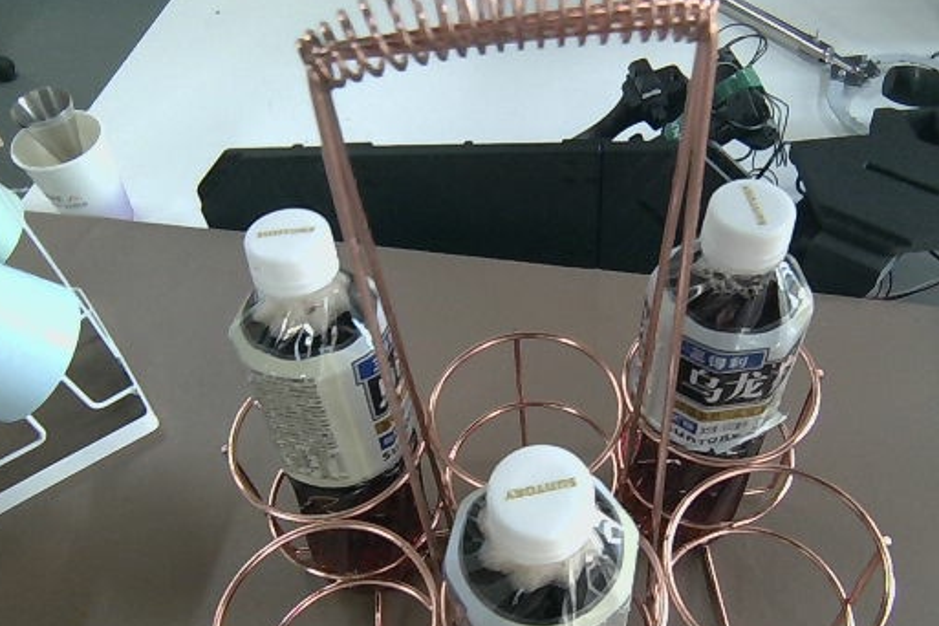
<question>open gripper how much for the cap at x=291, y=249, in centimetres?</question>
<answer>3</answer>
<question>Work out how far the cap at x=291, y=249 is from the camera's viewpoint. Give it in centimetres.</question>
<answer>29</answer>
